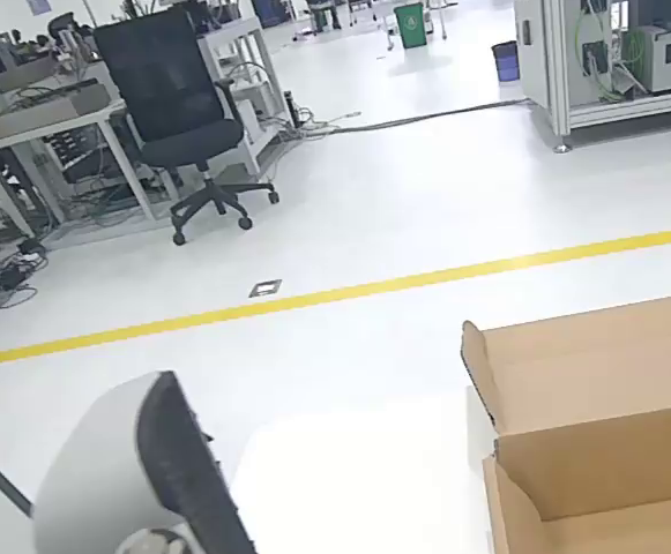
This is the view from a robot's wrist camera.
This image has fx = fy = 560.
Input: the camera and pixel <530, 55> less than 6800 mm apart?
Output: Yes.
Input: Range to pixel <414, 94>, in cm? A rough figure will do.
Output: 484
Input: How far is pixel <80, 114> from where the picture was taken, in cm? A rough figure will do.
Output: 366
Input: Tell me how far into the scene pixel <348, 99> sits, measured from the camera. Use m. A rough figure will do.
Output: 5.10
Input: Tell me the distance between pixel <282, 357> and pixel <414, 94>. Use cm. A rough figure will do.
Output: 345
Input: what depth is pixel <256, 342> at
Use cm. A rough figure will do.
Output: 213
